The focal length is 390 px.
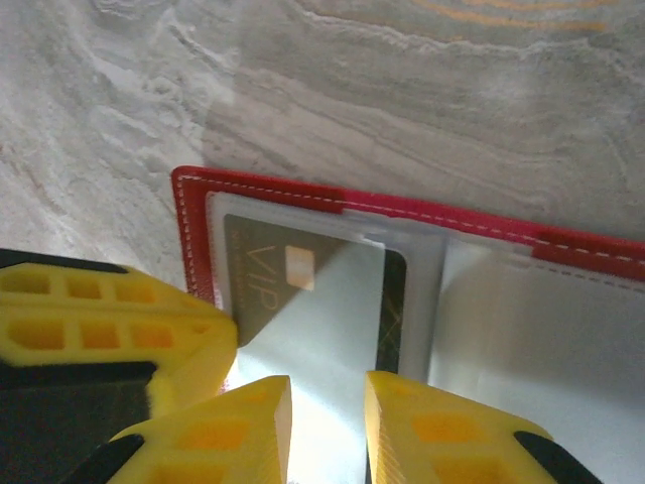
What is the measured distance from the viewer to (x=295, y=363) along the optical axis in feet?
0.378

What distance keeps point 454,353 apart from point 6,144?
223 mm

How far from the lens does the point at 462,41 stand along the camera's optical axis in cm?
7.4

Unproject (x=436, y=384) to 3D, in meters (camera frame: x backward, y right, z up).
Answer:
(-0.097, 0.028, -0.035)

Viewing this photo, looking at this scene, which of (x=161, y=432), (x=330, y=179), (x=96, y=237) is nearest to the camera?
(x=161, y=432)

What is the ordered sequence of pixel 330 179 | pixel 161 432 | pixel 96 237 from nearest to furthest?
pixel 161 432
pixel 330 179
pixel 96 237

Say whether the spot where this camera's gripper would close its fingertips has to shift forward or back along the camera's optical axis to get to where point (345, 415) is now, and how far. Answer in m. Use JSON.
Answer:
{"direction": "forward", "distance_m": 0.019}

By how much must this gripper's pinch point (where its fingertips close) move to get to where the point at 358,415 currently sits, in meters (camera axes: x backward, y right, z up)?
(-0.017, 0.009, -0.013)

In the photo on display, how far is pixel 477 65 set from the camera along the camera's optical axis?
0.242 ft

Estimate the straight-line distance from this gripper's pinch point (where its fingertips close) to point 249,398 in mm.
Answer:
23

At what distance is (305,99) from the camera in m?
0.095

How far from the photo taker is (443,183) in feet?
0.276

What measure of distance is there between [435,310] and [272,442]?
0.151ft

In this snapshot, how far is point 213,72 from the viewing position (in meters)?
0.108

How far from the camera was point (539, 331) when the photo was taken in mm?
82

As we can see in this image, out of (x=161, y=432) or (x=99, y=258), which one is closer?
(x=161, y=432)

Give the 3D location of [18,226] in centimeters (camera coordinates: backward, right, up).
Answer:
(-21.6, -16.9, 0.9)

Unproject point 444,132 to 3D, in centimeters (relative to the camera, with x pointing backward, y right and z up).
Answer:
(-8.1, 2.5, 2.3)

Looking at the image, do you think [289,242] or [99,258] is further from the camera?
[99,258]

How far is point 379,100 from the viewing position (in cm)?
8.6

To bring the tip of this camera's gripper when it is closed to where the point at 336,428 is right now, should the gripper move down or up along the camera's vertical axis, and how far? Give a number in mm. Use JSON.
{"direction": "down", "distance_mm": 20}

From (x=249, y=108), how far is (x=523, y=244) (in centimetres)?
7.5

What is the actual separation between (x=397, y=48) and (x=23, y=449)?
106 millimetres

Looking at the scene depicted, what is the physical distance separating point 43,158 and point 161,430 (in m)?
0.163

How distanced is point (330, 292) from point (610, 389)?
0.063 metres

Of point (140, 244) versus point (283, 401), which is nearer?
point (283, 401)

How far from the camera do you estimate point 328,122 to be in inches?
3.71
